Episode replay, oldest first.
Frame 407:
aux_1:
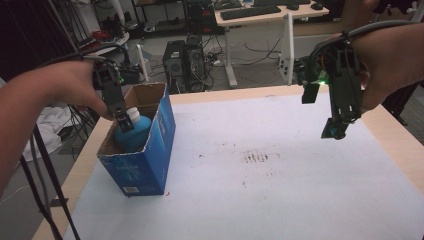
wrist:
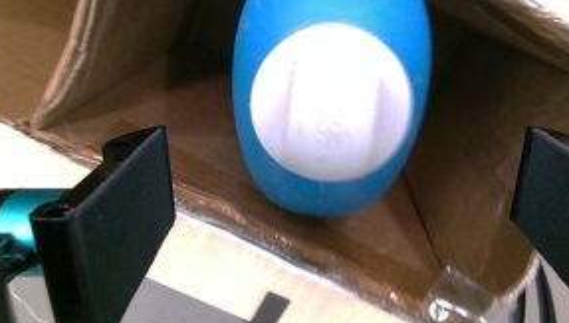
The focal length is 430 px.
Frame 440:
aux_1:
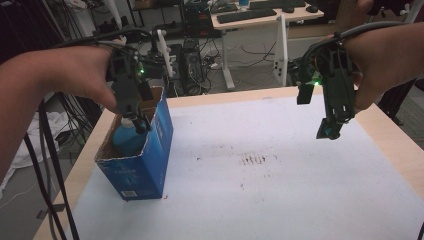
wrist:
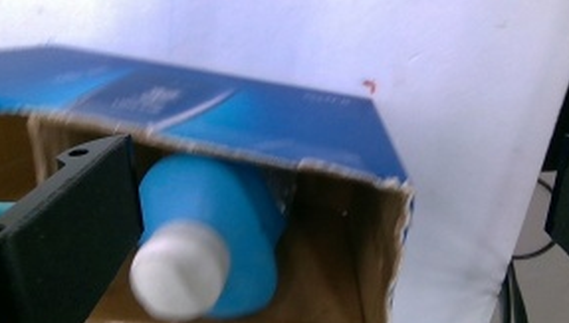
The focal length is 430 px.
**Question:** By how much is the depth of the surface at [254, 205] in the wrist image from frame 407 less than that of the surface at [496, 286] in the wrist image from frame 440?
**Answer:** 21 centimeters.

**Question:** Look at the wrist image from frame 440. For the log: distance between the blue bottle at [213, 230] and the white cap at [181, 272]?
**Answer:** ~2 centimeters.

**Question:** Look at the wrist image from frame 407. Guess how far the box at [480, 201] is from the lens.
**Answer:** ~16 centimeters.

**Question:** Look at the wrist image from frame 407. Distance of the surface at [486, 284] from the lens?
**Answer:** ~14 centimeters.

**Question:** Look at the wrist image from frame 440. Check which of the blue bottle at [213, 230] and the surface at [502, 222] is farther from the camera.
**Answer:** The surface at [502, 222].

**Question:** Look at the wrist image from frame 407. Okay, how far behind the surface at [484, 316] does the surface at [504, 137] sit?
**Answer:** ~4 centimeters.

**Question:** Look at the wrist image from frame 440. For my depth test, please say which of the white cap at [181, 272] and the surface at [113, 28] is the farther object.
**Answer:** The surface at [113, 28].

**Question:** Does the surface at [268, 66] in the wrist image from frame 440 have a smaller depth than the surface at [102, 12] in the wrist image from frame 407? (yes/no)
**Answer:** No.

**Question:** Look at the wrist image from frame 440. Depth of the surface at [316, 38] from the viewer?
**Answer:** ~31 centimeters.

